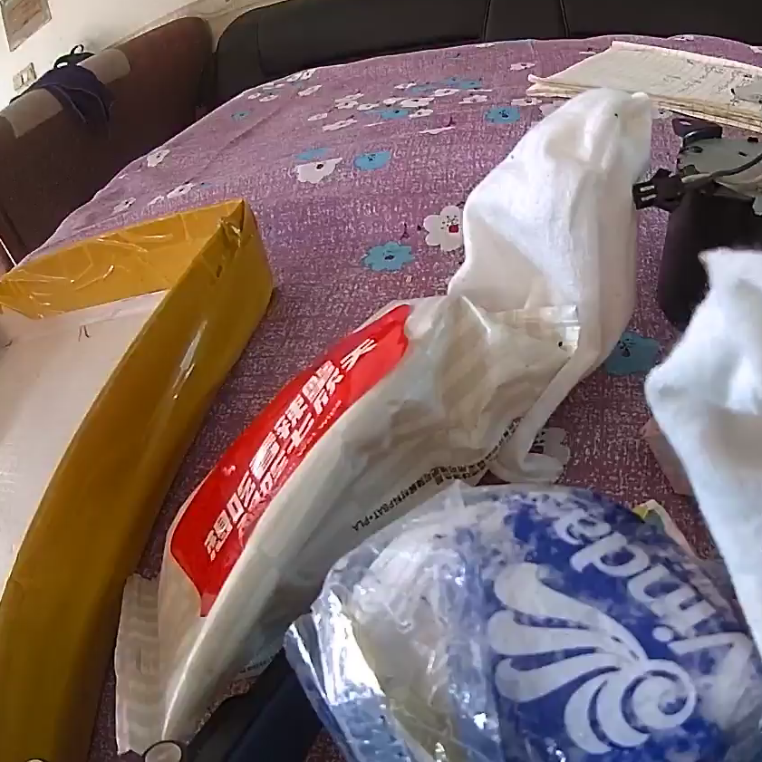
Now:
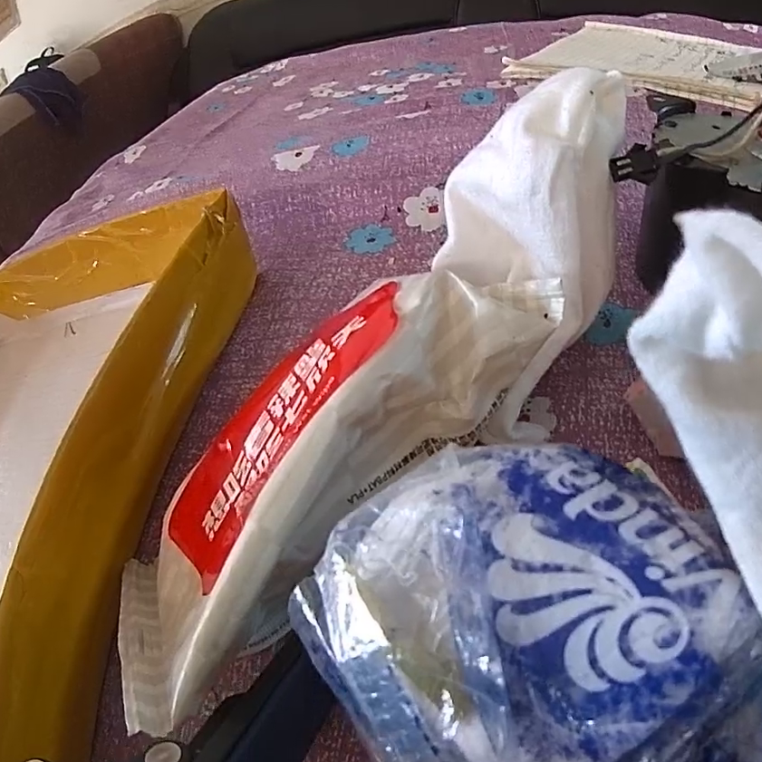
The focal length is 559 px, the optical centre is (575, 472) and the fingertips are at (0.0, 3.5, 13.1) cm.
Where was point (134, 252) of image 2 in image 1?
[150, 259]
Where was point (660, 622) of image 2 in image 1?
[666, 686]
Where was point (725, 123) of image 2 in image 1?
[752, 150]
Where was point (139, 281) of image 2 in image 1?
[154, 288]
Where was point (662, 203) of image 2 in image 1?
[686, 231]
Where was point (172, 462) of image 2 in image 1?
[179, 476]
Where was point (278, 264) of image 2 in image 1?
[295, 278]
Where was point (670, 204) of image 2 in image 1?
[694, 233]
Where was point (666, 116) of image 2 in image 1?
[692, 141]
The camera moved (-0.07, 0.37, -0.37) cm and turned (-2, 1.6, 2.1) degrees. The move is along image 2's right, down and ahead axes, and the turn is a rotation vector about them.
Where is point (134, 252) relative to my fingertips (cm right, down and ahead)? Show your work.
Same point in image 1: (150, 259)
Lens distortion: too large to triangulate
Estimated depth ≈ 17.1 cm
Right of the camera ≈ -19.1 cm
Down from the camera ≈ -9.5 cm
Offset = (right, down, depth) - fingertips = (-19.1, -9.5, 17.1) - (0.0, 3.5, 13.1) = (-19.1, -13.0, 4.0) cm
Is that point where the fingertips would close? no
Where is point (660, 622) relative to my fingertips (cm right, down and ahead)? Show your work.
Same point in image 1: (666, 686)
Lens distortion: too large to triangulate
Estimated depth ≈ 6.2 cm
Right of the camera = (x - centre x) × depth / focal length = (660 - 575) × 6.2 / 559 = 0.9 cm
Down from the camera = (y - centre y) × depth / focal length = (622 - 472) × 6.2 / 559 = 1.7 cm
Offset = (right, down, depth) - fingertips = (0.9, 1.7, 6.2) - (0.0, 3.5, 13.1) = (0.9, -1.8, -6.9) cm
Is that point where the fingertips would close? no
